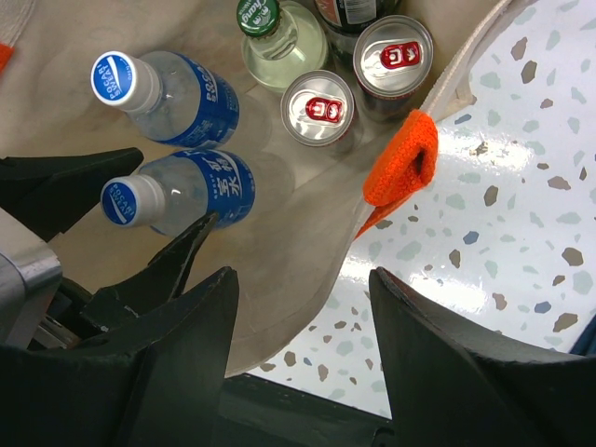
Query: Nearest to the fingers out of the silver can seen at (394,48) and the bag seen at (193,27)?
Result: silver can
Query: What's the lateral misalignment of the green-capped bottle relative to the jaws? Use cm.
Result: 1.3 left
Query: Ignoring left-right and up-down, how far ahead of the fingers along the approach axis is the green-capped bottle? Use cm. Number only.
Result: 16.7
